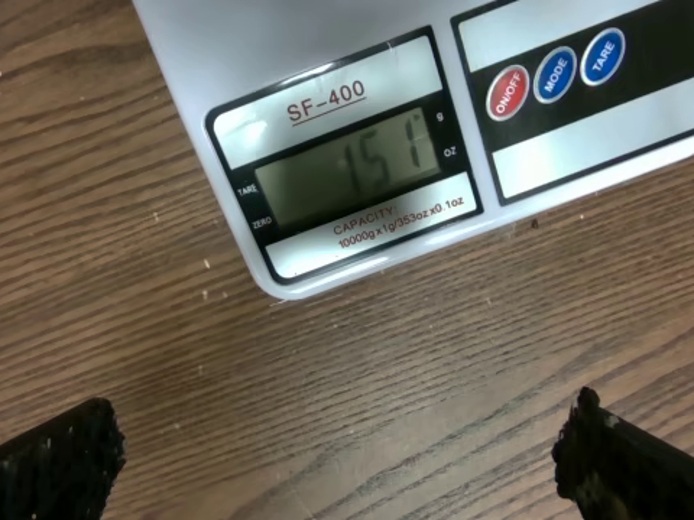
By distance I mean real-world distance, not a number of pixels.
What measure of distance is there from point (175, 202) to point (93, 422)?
0.283ft

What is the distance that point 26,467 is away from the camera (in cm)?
7.0

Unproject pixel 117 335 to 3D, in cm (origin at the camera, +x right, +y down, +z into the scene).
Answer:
(-8.0, 2.7, 16.4)

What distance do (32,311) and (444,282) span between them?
0.14 m

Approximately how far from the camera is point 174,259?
0.525 ft

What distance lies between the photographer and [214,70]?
0.422 feet

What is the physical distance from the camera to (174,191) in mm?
156

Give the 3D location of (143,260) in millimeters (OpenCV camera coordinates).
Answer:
(-69, 0, 160)

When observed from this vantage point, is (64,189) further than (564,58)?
Yes

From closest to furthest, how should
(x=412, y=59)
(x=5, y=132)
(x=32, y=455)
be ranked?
(x=32, y=455), (x=412, y=59), (x=5, y=132)

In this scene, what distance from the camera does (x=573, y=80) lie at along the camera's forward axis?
135 millimetres

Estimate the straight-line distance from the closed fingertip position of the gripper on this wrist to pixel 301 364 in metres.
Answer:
0.07

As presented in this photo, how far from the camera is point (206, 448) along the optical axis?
0.17 meters

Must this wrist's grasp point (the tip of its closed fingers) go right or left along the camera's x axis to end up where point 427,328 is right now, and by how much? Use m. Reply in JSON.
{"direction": "right", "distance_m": 0.029}

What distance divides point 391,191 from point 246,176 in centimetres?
4.3

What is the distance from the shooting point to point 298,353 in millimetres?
167

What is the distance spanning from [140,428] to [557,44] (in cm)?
18.6

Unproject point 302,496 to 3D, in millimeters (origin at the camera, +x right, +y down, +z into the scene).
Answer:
(-17, 90, 177)

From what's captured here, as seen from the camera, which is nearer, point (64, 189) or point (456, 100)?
point (456, 100)

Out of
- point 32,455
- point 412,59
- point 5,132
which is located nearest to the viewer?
point 32,455

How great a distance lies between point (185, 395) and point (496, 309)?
0.12 m

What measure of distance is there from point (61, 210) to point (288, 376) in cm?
9.5

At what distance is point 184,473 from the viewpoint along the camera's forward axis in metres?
0.17

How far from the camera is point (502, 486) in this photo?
17.9 centimetres

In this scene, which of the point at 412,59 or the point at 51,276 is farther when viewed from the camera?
the point at 51,276

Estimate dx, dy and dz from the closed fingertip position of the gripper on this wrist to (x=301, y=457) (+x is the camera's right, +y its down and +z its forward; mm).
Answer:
(-17, 39, 79)

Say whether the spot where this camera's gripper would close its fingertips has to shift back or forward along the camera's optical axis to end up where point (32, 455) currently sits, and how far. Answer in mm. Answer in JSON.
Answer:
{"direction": "back", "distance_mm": 24}
